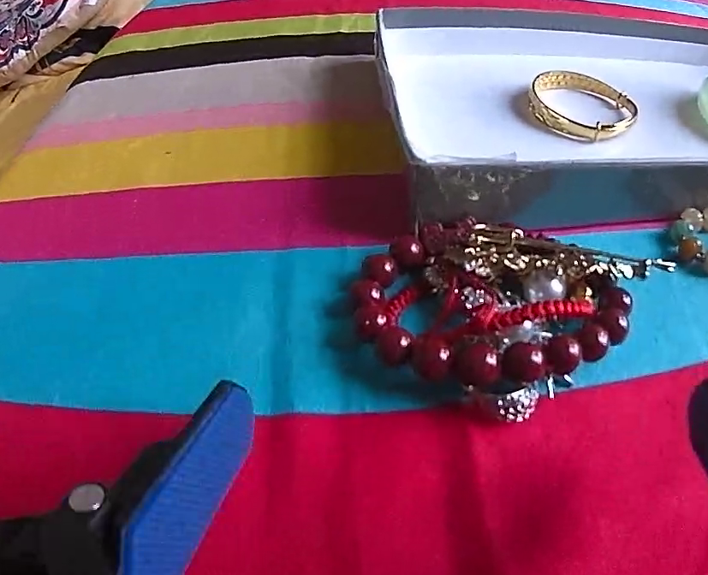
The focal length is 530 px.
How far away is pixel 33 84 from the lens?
74.9 centimetres

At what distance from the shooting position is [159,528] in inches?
3.11

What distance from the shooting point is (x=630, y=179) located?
17.2 cm

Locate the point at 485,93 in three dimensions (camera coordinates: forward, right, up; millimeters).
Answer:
(262, 68, 103)

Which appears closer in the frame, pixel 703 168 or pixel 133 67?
pixel 703 168

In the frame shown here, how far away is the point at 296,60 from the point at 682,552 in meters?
0.32

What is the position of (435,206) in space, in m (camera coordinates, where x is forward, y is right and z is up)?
(0.182, 0.028, 0.028)

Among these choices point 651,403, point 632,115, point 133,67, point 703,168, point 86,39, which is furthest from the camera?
point 86,39

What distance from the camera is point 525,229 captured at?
0.623 feet

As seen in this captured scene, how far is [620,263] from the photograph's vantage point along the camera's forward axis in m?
0.16

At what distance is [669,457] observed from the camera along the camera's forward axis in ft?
0.41

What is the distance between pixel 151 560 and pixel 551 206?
169mm

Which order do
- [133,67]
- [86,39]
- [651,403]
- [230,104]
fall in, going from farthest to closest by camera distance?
1. [86,39]
2. [133,67]
3. [230,104]
4. [651,403]

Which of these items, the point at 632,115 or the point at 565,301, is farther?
the point at 632,115

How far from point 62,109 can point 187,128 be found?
0.11m

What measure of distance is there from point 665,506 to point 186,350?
0.15 metres

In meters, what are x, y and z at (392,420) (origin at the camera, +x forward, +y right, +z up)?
(0.142, 0.010, -0.037)

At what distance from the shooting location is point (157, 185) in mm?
225

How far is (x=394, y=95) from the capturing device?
0.20 metres

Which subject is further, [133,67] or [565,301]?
[133,67]

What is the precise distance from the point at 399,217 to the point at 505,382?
0.282 ft

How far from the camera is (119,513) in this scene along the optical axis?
0.07m
